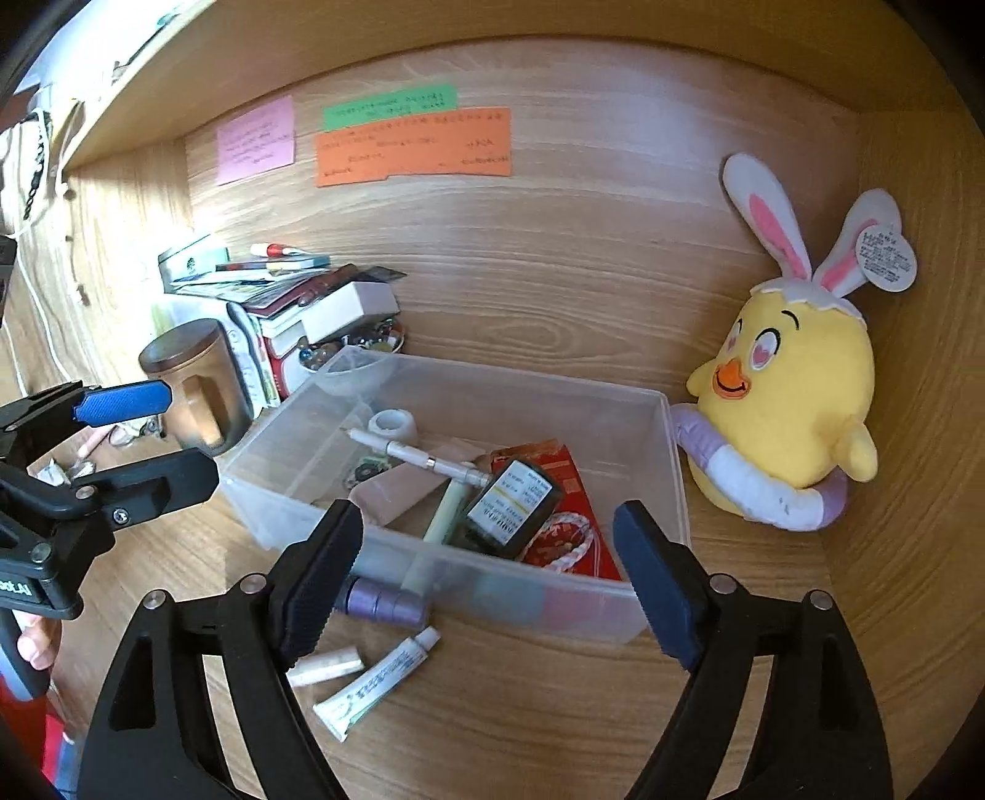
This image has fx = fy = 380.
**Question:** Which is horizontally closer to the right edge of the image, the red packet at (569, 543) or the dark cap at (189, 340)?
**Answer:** the red packet

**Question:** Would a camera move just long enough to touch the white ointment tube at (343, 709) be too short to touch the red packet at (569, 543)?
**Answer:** yes

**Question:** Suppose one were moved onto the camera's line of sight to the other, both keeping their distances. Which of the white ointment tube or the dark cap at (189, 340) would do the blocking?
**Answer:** the white ointment tube

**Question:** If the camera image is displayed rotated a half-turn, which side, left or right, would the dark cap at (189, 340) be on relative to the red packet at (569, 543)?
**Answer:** right

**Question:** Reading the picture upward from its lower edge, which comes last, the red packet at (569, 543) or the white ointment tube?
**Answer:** the red packet

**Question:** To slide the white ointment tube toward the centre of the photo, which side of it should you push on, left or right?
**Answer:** left

